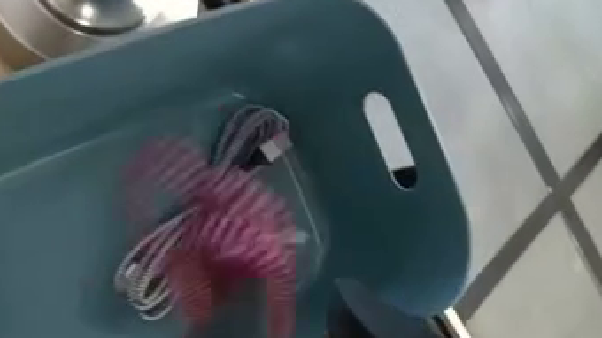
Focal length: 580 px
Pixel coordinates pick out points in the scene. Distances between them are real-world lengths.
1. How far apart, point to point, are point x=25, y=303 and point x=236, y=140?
16.2 cm.
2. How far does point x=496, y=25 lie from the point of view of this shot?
193.0 cm.
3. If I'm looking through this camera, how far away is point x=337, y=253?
40.5 cm.
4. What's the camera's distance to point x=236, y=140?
37.5 cm.
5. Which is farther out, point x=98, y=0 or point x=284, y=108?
Point x=284, y=108.
